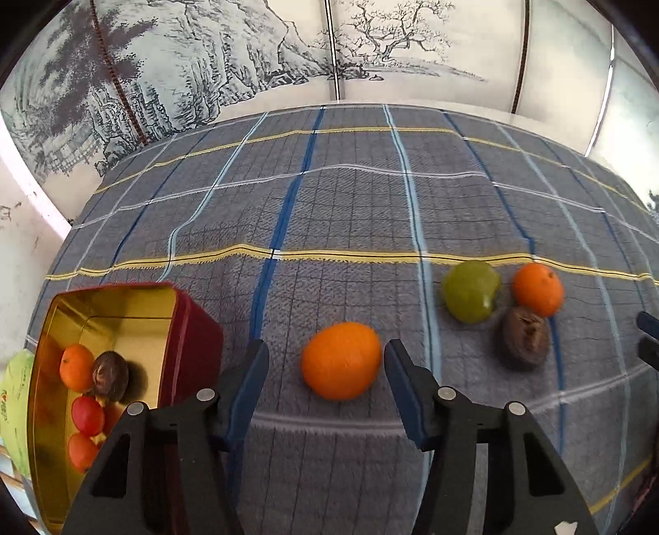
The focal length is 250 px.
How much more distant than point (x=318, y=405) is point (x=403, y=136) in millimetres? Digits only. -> 152
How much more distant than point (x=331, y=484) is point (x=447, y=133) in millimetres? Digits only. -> 180
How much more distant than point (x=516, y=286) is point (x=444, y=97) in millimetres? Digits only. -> 322
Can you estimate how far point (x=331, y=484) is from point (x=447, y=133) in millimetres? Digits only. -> 389
